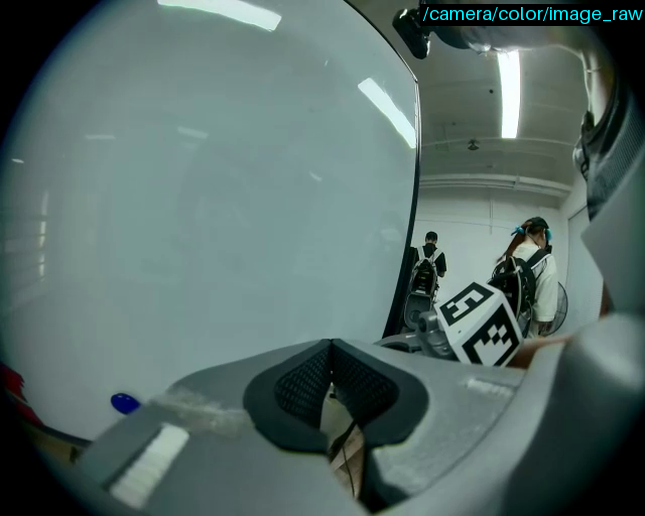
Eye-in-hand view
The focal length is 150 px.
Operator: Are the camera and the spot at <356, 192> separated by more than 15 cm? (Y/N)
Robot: Y.
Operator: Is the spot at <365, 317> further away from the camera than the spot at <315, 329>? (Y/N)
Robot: Y.
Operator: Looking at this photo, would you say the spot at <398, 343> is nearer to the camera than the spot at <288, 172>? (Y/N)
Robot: N.
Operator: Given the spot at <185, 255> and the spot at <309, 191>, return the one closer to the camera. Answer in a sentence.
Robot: In the depth comparison of the spot at <185, 255> and the spot at <309, 191>, the closer one is the spot at <185, 255>.
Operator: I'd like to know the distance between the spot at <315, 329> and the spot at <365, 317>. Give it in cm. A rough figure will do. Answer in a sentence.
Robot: From the spot at <315, 329> to the spot at <365, 317> it is 10 cm.
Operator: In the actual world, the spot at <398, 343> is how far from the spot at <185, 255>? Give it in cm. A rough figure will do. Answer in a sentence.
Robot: Going straight from the spot at <398, 343> to the spot at <185, 255> covers 24 cm.
